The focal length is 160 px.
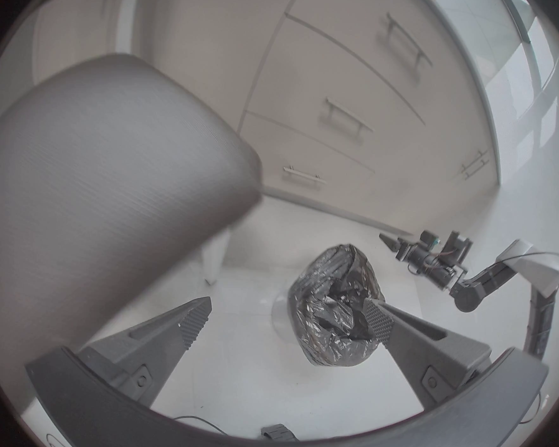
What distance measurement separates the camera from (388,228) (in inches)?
38.12

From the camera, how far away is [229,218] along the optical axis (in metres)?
0.079

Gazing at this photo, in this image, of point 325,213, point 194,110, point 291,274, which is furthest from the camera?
point 325,213

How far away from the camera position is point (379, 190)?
0.575 meters

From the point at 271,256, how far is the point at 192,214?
0.523 m

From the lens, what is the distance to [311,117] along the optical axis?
0.352 m

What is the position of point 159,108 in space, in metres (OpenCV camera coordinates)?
(-0.074, -0.070, 0.073)

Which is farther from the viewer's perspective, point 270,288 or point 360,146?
point 270,288

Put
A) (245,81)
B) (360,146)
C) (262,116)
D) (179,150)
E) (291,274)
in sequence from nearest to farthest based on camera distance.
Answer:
(179,150), (245,81), (262,116), (360,146), (291,274)

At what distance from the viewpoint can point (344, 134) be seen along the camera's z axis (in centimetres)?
38.8

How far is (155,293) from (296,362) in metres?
0.464

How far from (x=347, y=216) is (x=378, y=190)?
0.284m

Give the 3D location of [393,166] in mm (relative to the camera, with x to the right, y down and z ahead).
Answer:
(385, -194, 464)

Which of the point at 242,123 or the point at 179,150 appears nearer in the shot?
the point at 179,150

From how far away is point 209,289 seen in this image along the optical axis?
43.5cm

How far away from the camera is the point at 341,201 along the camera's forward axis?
0.643 metres

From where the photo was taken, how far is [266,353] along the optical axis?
0.404 meters

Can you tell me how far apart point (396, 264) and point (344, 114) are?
0.962 metres

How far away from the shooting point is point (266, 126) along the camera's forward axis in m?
0.375

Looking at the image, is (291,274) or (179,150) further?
(291,274)

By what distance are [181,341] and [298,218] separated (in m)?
0.673

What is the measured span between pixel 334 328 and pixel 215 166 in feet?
1.062

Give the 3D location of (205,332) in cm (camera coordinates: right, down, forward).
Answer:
(-20.4, 29.8, 37.4)
